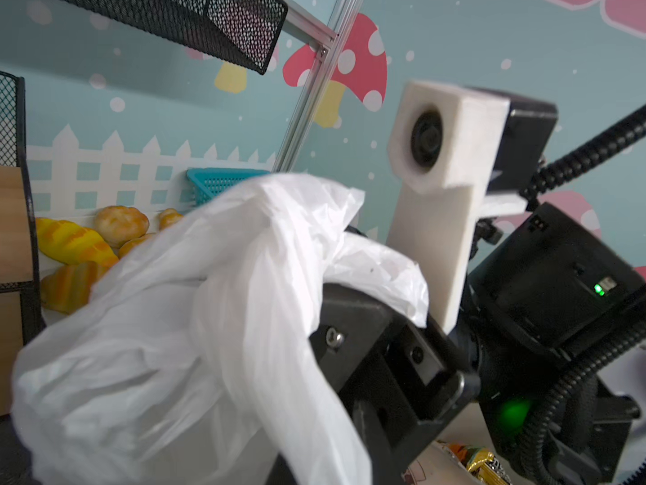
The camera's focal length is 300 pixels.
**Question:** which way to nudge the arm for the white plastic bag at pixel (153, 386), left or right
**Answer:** Left.

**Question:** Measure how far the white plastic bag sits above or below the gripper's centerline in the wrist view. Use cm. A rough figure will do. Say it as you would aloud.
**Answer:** Up one centimetre.

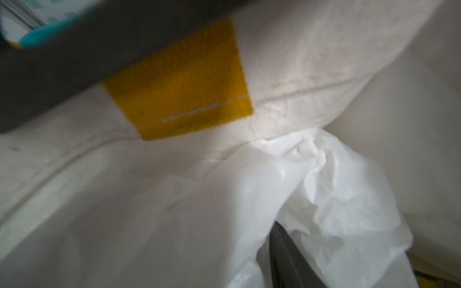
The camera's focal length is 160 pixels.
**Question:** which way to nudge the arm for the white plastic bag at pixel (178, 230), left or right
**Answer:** Left.

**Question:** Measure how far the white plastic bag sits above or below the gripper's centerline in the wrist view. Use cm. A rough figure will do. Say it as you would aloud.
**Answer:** Up two centimetres.

